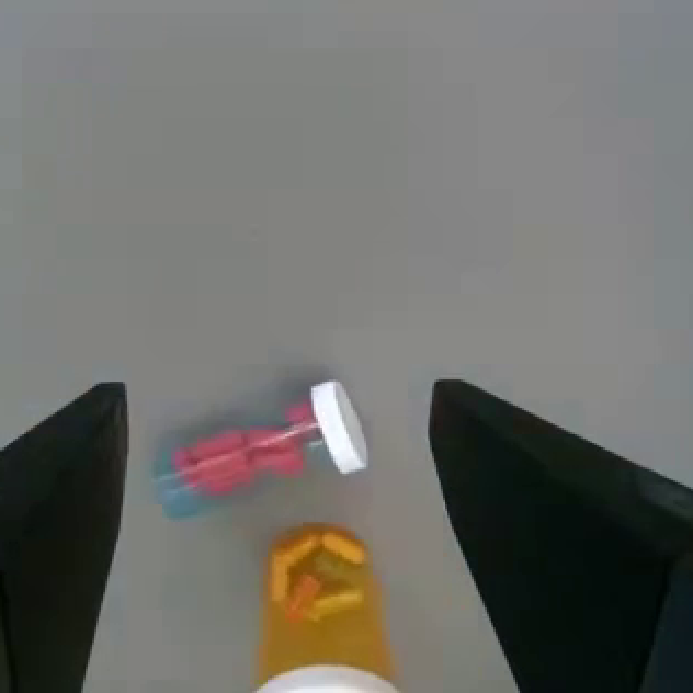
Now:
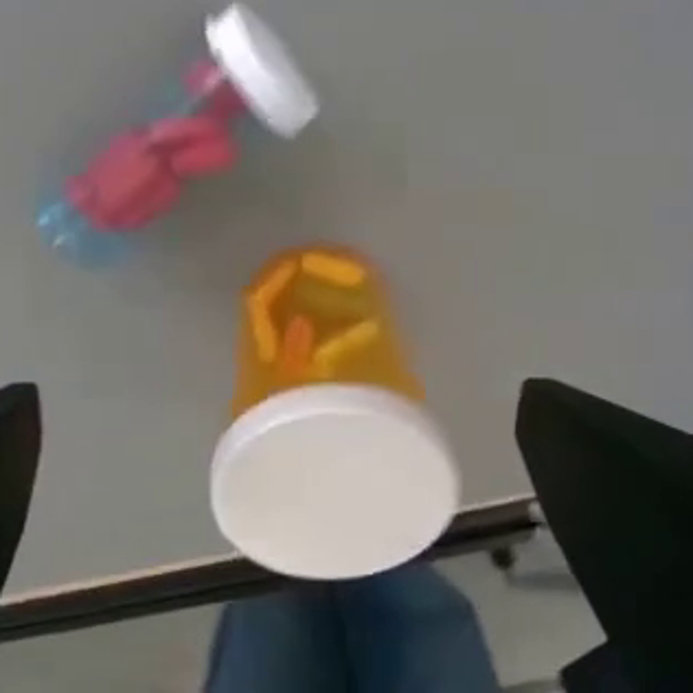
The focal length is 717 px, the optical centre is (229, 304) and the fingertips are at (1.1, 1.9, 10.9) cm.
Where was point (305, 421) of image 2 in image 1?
out of view
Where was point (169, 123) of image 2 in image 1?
[265, 440]
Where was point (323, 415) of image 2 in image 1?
[326, 692]
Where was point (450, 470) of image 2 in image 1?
out of view
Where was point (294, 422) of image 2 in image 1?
out of view
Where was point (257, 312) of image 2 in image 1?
[280, 568]
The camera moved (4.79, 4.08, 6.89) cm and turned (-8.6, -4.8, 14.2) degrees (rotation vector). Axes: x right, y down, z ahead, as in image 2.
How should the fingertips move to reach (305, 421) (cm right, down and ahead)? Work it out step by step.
In image 1: out of view, so can't triangulate
Estimated depth: about 12.0 cm
Right of the camera = (x - centre x) * depth / focal length = (305 - 229) * 12.0 / 717 = 1.3 cm
Down from the camera = (y - centre y) * depth / focal length = (421 - 304) * 12.0 / 717 = 2.0 cm
From the fingertips = (right, down, depth) - fingertips = (1.3, 2.0, 12.0) - (1.1, 1.9, 10.9) = (0.2, 0.1, 1.1) cm
Would the fingertips close on that exact spot? maybe
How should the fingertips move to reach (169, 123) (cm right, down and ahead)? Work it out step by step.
In image 1: (265, 440)
Lens distortion: small
Corrected for the turn = (265, 440) rotated by (8.6, 4.8, -14.2) degrees = (343, 312)
Disparity in y = 312 - 123 = 189 px
Pixels from centre = 312 - 304 = 8 px
Depth = (focal length * move down - pixels from centre * move ahead) / disparity = (717 * 4.08 - 8 * 6.89) / 189 = (2925.36 - 55.12) / 189 = 2870.24 / 189 = 15.2 cm
Right of the camera = (x - centre x) * depth / focal length = (169 - 229) * 15.2 / 717 = -1.3 cm
Down from the camera = (y - centre y) * depth / focal length = (123 - 304) * 15.2 / 717 = -3.8 cm
From the fingertips = (right, down, depth) - fingertips = (-1.3, -3.8, 15.2) - (1.1, 1.9, 10.9) = (-2.4, -5.7, 4.3) cm
Would the fingertips close on that exact spot? no
